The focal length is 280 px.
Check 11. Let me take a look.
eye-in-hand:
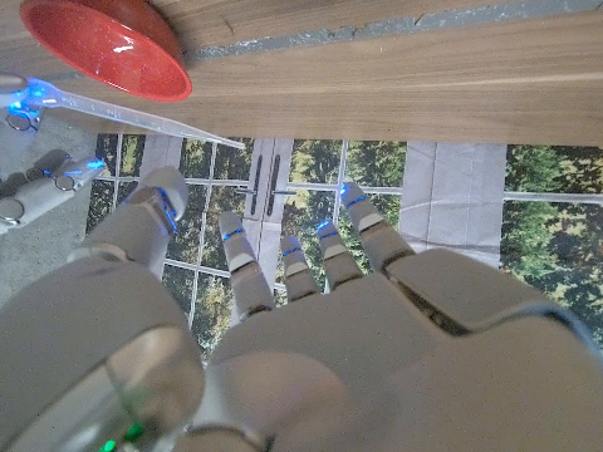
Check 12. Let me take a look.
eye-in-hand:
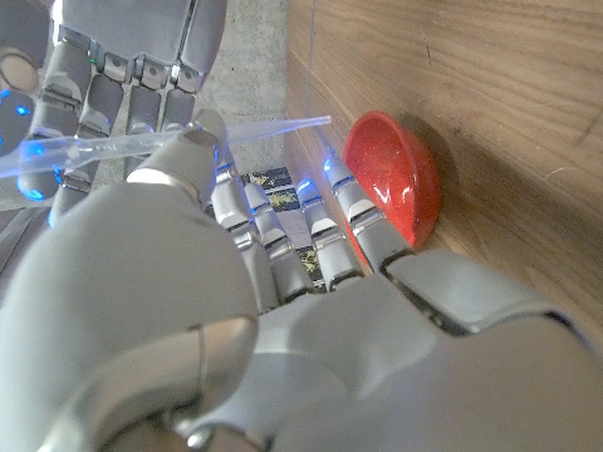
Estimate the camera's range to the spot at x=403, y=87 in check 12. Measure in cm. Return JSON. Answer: {"result_cm": 32.2}
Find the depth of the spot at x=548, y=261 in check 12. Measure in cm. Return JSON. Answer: {"result_cm": 19.6}
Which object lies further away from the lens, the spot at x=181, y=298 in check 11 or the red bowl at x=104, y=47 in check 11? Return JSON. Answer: {"result": "spot at x=181, y=298 in check 11"}
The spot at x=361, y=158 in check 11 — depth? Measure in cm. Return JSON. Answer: {"result_cm": 54.1}
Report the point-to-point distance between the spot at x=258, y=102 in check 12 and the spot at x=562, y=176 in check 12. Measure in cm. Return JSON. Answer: {"result_cm": 79.8}
